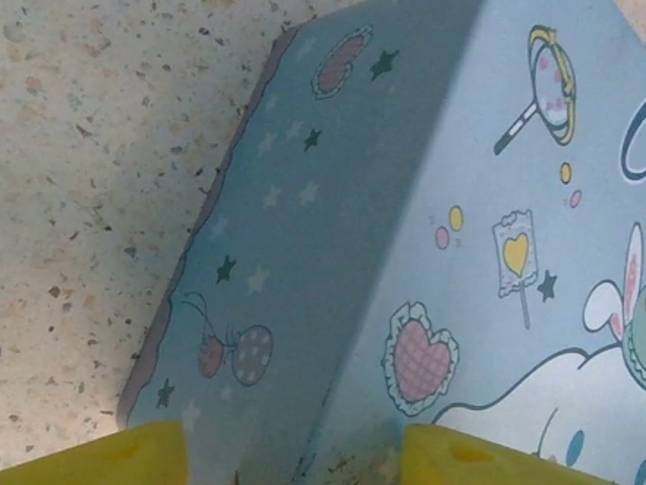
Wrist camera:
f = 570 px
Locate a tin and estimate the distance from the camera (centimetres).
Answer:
<402, 185>, 9cm
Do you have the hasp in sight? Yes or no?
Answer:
no
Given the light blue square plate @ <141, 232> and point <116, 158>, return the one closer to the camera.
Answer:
I don't see any light blue square plate in this image.
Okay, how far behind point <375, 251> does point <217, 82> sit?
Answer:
Something like 6cm.
